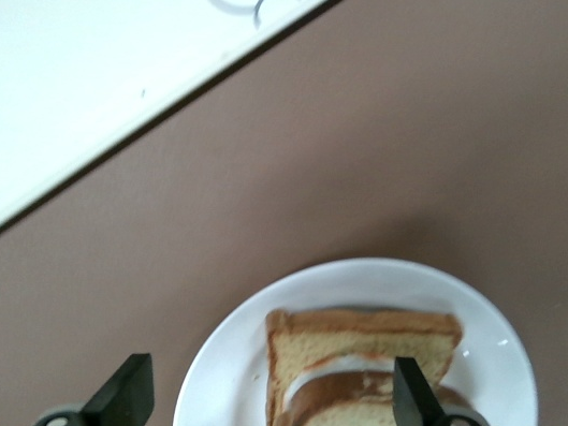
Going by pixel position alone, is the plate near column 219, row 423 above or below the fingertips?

below

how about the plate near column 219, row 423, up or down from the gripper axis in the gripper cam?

down

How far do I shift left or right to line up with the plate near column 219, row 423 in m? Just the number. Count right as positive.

-0.041

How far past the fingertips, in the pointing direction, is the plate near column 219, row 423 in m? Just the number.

0.082

